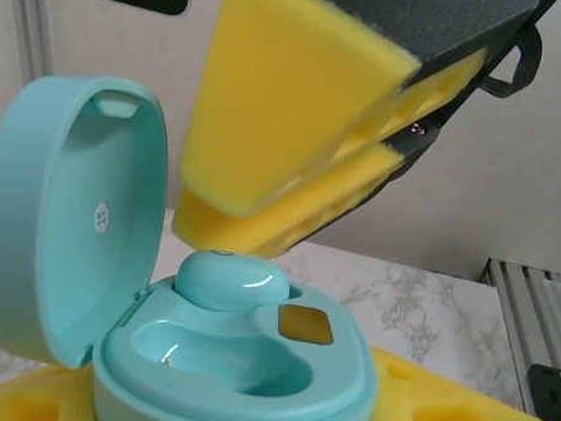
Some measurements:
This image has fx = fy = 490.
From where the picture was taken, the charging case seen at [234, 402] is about 52 millimetres away.
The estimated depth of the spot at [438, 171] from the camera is 687 millimetres.
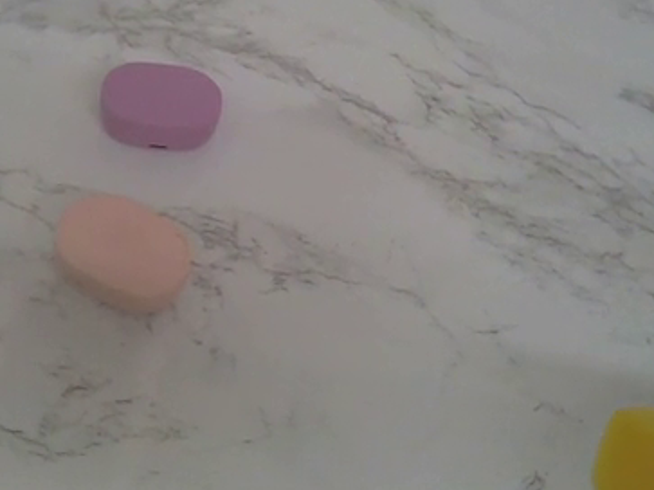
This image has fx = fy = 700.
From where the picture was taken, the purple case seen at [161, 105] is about 329 millimetres away.
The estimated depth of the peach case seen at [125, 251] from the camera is 284 millimetres.
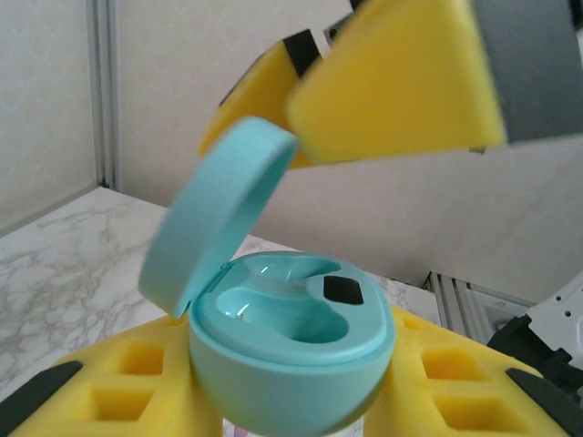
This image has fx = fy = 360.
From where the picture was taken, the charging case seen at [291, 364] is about 53 millimetres away.
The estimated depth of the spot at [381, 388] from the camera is 64 millimetres.
